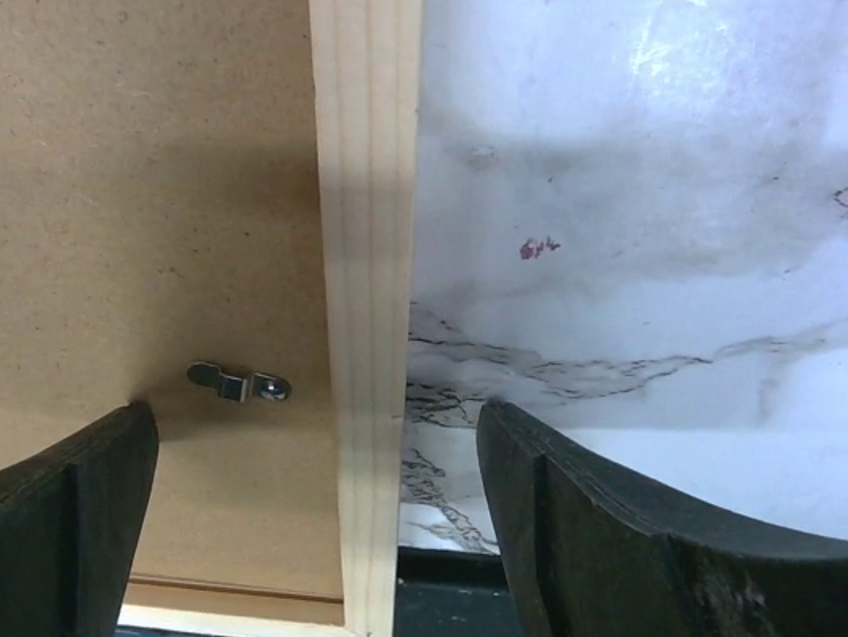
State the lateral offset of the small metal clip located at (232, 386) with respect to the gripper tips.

18 millimetres to the left, more or less.

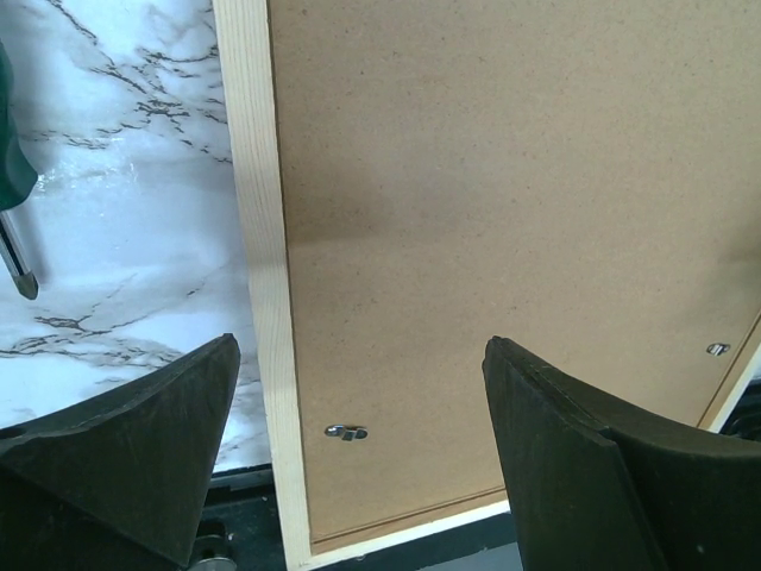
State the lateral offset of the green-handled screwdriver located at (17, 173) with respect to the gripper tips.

101 millimetres to the left, more or less.

